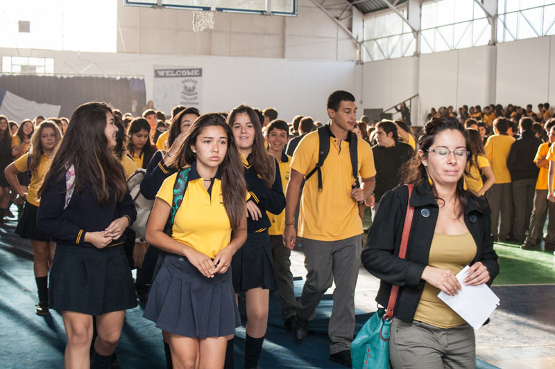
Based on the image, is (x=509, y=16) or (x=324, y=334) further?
(x=509, y=16)

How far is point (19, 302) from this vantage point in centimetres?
575

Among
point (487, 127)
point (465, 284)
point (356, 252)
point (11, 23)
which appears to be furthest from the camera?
point (11, 23)

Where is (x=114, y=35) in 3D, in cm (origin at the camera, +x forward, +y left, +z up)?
(2633, 681, 624)

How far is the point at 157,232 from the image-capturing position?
115 inches

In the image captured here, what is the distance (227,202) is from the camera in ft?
9.82

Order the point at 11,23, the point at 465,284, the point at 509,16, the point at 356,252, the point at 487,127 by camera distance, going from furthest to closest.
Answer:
1. the point at 11,23
2. the point at 509,16
3. the point at 487,127
4. the point at 356,252
5. the point at 465,284

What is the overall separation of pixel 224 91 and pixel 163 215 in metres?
25.0

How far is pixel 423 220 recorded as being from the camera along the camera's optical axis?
2.57 m

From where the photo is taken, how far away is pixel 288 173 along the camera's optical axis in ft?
18.7

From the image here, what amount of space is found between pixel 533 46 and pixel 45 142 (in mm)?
17264

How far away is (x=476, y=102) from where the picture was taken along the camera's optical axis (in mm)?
21531

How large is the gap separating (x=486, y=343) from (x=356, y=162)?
177 cm

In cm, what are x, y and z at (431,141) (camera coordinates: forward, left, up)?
(264, -65, 18)

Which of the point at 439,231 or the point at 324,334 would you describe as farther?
the point at 324,334

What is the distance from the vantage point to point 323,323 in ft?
17.1

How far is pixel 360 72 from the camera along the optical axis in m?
29.4

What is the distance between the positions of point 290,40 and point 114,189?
2635 cm

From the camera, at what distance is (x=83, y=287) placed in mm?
3148

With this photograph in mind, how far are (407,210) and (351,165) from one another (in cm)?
193

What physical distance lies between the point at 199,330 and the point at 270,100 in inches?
1022

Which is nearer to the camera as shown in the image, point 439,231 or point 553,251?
point 439,231

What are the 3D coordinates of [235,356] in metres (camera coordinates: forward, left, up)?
(4.37, 0.29, -1.20)
